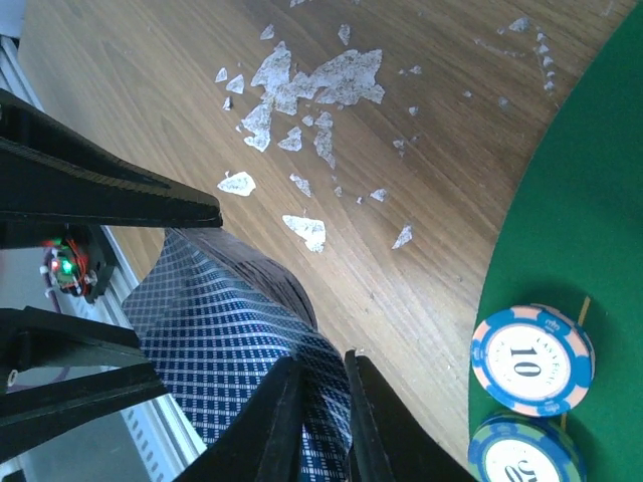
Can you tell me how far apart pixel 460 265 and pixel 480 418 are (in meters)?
0.067

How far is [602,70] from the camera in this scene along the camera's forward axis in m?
0.135

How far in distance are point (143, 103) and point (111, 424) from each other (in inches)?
12.75

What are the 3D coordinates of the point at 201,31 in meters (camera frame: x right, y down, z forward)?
(-0.084, -0.147, 0.271)

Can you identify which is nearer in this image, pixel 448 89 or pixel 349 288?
pixel 448 89

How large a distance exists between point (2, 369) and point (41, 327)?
16 mm

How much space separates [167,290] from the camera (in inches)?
5.43

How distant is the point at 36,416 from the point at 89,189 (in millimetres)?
63

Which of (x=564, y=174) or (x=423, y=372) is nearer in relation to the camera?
(x=564, y=174)

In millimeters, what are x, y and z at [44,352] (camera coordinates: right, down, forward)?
(-98, 39, 136)

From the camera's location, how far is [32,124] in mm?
113

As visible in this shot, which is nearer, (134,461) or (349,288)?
(349,288)

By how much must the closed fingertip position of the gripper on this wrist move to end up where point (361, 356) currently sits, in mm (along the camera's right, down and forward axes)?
(8, -7, -6)

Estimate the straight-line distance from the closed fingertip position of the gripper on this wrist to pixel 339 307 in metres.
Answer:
0.120

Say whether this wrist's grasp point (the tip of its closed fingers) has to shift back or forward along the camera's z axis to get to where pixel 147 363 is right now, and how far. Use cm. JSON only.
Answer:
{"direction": "forward", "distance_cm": 3.3}

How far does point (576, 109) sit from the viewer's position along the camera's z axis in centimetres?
14.1

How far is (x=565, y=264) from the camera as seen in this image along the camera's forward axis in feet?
0.480

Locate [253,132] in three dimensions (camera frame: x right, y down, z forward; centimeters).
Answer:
(-4.3, -6.9, 24.6)

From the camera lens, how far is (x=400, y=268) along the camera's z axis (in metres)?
0.191

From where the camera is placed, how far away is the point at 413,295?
0.187 m

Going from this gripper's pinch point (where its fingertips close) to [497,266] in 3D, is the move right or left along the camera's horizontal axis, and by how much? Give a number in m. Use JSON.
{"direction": "right", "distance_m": 0.071}

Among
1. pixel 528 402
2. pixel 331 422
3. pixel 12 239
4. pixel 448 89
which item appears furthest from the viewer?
pixel 12 239

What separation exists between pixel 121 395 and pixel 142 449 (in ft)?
1.012

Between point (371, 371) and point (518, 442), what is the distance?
10.5 centimetres

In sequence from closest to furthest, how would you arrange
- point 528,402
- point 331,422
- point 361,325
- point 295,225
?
point 331,422
point 528,402
point 361,325
point 295,225

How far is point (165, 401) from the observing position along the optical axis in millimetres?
332

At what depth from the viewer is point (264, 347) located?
0.341 feet
